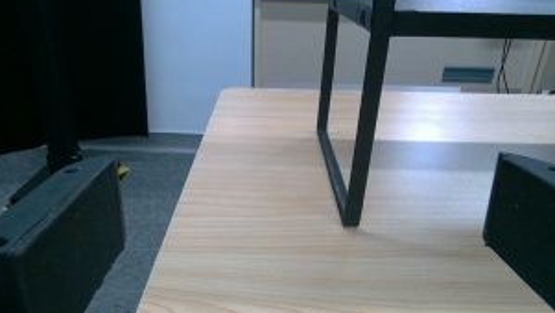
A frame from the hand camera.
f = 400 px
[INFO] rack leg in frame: yep
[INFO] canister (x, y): not visible
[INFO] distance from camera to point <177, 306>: 24 cm
